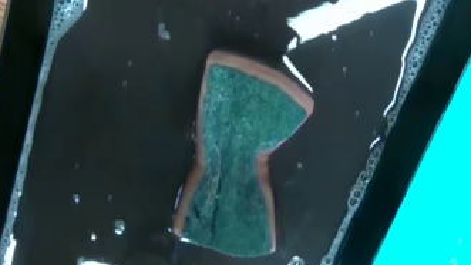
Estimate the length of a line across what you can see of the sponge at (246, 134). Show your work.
Real size: about 9.2 cm
Endpoints: (215, 249), (265, 65)
Size in the image = sqrt((265 - 215)^2 + (249 - 65)^2) = 191 px
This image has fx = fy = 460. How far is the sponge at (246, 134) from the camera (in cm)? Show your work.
Distance = focal length * real size / size in the image = 460 * 9.2 / 191 = 22.2 cm
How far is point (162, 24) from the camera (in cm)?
22.0
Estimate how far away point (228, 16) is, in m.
0.220
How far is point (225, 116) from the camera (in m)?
0.212
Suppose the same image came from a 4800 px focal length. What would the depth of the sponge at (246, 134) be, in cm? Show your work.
Distance = focal length * real size / size in the image = 4800 * 9.2 / 191 = 231.2 cm
